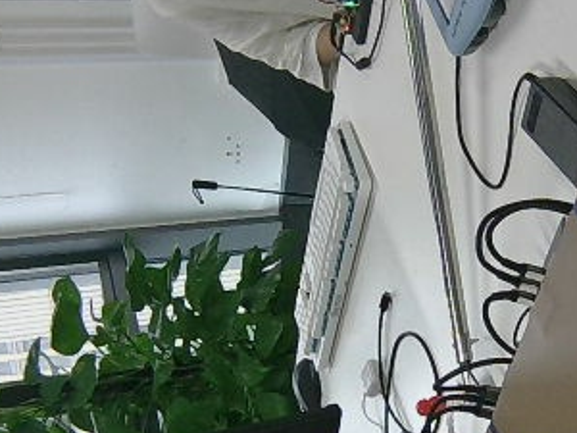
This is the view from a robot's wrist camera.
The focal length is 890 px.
Prompt: Checking: how far is point x=445, y=356 from my camera right now? Roughly is fine.
Response: The depth of point x=445, y=356 is 40in.

Prompt: Checking: how far is point x=466, y=16 from my camera right now? Roughly is fine.
Response: The depth of point x=466, y=16 is 33in.

Prompt: Checking: how far is point x=376, y=76 from my camera right now? Roughly is fine.
Response: The depth of point x=376, y=76 is 45in.

Prompt: Checking: how far is point x=464, y=293 from my camera right now? Roughly is fine.
Response: The depth of point x=464, y=293 is 36in.

Prompt: Checking: how far is point x=310, y=58 from my camera right now? Roughly is fine.
Response: The depth of point x=310, y=58 is 66in.

Prompt: Checking: how far is point x=349, y=120 from my camera right now? Roughly is fine.
Response: The depth of point x=349, y=120 is 50in.

Prompt: What depth does the camera see point x=572, y=91 at? Roughly is fine.
Response: Along the camera's viewing axis, point x=572, y=91 is 28in out.

Prompt: How far is point x=349, y=120 away from point x=572, y=91? Roughly is fine.
Response: As the crow flies, point x=349, y=120 to point x=572, y=91 is 23in.

